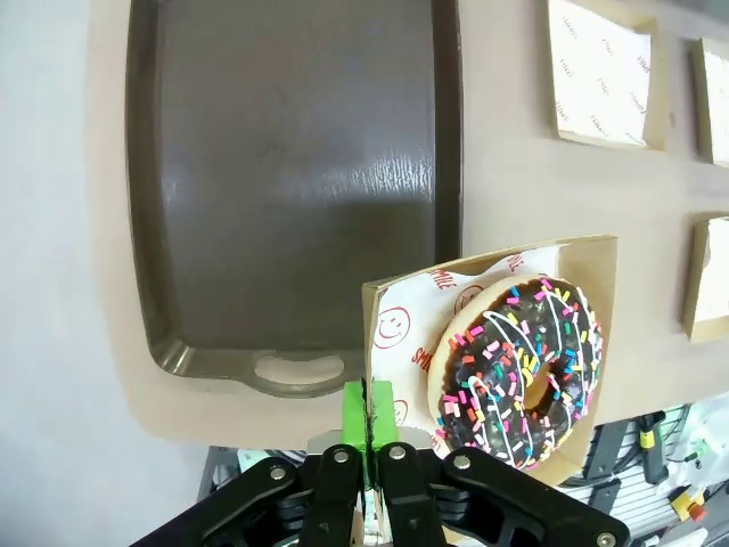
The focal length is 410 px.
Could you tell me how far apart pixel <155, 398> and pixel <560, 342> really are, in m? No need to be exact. 0.41 m
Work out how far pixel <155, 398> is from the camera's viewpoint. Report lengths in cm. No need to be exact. 40 cm
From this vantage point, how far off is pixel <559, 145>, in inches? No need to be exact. 13 in
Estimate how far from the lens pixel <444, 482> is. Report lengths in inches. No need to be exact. 4 in
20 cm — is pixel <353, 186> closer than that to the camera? no
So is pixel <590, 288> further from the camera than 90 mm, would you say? yes
